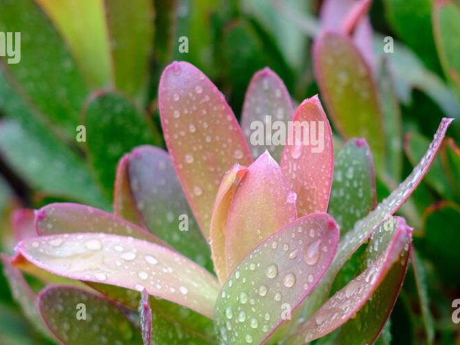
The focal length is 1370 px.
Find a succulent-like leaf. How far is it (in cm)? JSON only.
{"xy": [125, 267], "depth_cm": 31.9}
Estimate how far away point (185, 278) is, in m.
0.332
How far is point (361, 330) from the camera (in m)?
0.331
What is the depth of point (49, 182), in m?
0.419
